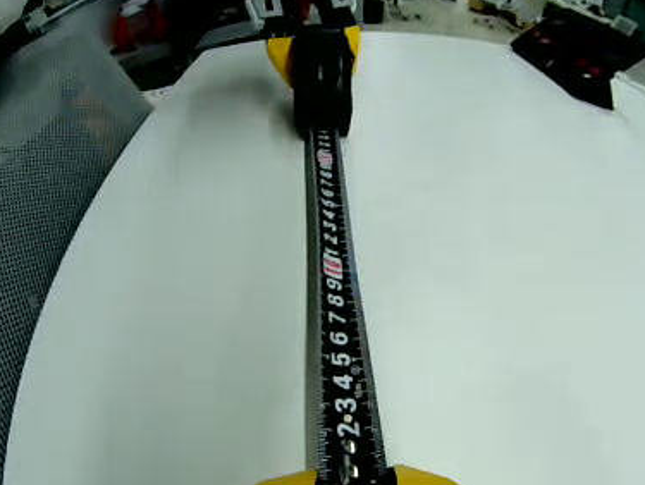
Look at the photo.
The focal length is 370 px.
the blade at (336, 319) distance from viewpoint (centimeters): 15.7
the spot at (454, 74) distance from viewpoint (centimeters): 37.9
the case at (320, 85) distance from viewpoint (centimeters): 25.0
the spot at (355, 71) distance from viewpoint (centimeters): 37.6
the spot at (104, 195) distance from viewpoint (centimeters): 25.2
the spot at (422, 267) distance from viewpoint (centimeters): 18.7
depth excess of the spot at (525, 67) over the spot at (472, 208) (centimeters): 21.4
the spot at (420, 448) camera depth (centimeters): 12.5
